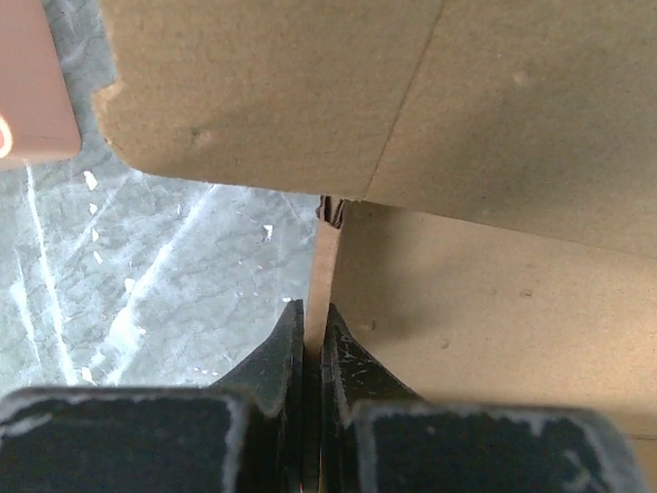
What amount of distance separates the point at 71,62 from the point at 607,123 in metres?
0.170

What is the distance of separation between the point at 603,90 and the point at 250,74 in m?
0.057

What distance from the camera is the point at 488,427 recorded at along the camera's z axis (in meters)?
0.034

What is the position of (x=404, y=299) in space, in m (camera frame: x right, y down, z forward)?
(0.029, 0.020, 0.166)

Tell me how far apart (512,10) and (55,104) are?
0.149 m

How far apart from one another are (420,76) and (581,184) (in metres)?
0.041

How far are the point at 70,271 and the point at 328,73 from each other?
15.2 cm

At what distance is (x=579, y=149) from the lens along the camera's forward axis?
8.0cm

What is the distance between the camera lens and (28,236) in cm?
16.7

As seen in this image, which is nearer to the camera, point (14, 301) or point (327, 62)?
point (327, 62)

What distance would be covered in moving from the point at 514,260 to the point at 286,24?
0.428 feet

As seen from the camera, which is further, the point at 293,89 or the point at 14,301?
the point at 14,301

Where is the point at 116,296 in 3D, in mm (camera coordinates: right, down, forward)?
(-87, 21, 175)

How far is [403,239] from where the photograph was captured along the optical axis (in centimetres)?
15.8

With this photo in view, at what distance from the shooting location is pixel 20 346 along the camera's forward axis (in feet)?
0.577

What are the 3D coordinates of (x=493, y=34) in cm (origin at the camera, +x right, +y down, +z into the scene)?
(2.4, -3.1, 6.5)

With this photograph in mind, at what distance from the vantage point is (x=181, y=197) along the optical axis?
0.169m

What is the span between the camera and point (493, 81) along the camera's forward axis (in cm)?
7.0

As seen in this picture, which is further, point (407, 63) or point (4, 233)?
point (4, 233)

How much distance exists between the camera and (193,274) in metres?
0.175

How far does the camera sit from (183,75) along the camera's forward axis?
2.60 inches
